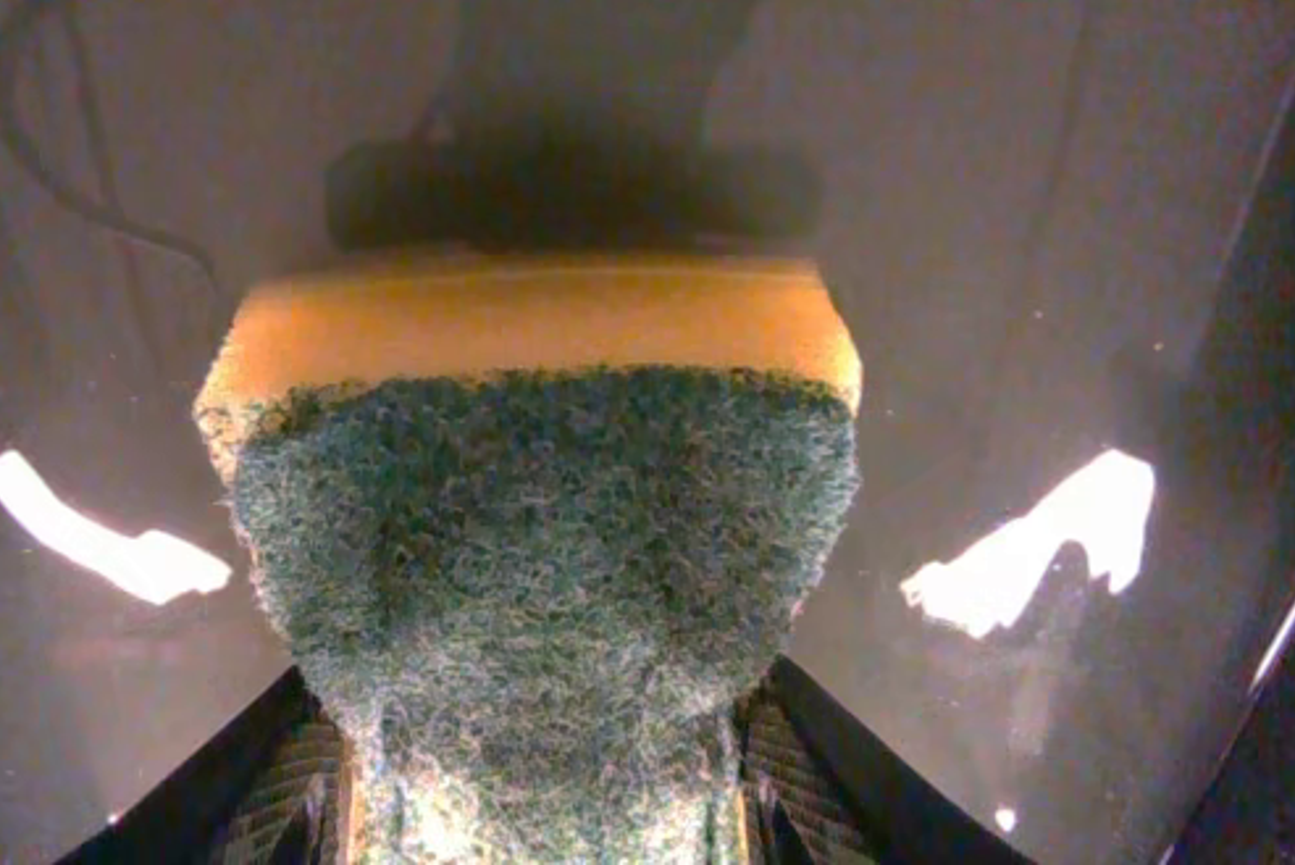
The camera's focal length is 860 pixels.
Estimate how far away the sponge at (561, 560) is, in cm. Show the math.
Real size: about 5.0 cm
Edges: (256, 560), (826, 560)
Size in the image = 826 - 256 = 570 px
Distance from the camera = focal length * real size / size in the image = 860 * 5.0 / 570 = 7.5 cm
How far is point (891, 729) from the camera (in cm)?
11.4
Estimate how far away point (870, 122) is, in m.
0.077
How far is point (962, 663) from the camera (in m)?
0.108
